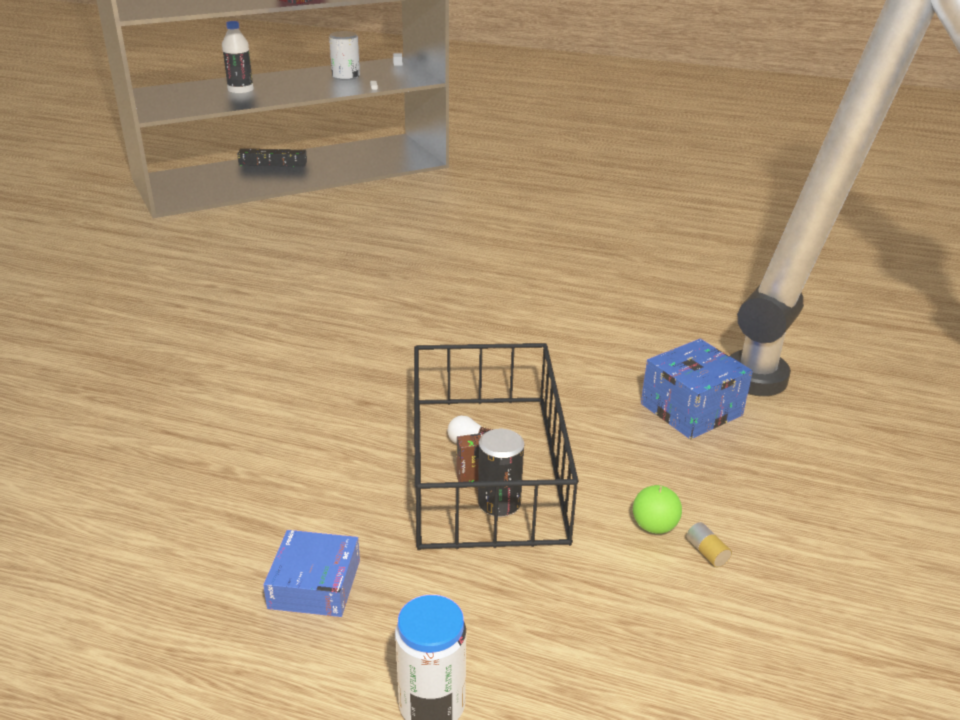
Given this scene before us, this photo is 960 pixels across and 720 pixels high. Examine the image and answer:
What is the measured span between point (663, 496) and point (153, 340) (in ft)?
3.392

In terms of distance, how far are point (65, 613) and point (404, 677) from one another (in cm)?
49.5

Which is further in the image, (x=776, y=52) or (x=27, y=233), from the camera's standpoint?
(x=776, y=52)

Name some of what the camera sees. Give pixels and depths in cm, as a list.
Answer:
- box [312,573]: 122.3 cm

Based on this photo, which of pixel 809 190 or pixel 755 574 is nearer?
pixel 755 574

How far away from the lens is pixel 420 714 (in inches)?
41.82

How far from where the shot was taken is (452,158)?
8.656 ft

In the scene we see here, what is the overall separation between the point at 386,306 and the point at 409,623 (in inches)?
38.90

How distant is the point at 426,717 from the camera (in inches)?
41.85

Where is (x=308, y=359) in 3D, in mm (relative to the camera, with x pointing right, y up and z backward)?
(-324, 1, -1744)

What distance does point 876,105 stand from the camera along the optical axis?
135.6 cm

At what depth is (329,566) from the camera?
1234 millimetres

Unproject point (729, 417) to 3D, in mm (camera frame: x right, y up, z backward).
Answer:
(430, -99, -1593)

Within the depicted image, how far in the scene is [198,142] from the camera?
2.713 metres

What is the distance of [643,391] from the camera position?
1.623m

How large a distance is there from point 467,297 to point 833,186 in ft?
2.580

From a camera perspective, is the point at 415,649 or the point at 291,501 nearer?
the point at 415,649

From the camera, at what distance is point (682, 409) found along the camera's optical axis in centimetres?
154.9
